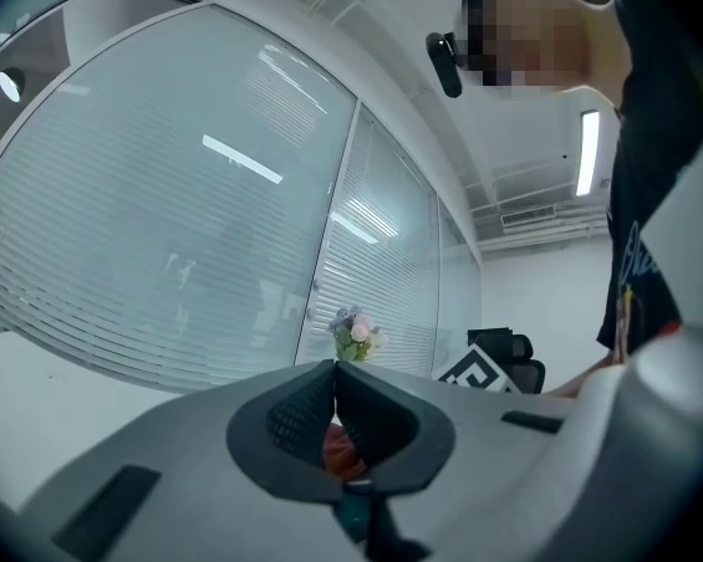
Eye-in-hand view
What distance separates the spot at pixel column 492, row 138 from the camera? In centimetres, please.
185
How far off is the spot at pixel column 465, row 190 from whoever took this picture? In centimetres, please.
289
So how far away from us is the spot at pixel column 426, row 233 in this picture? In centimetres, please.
136
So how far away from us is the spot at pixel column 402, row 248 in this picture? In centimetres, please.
107
